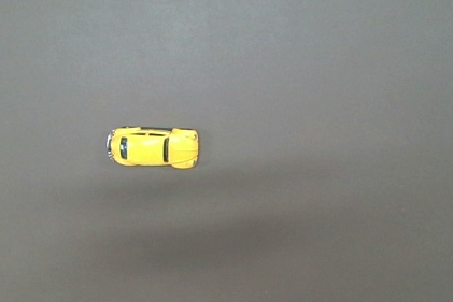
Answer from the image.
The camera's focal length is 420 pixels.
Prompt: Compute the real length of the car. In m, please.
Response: around 0.11 m

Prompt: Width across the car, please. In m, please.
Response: I'd put it at 0.05 m.

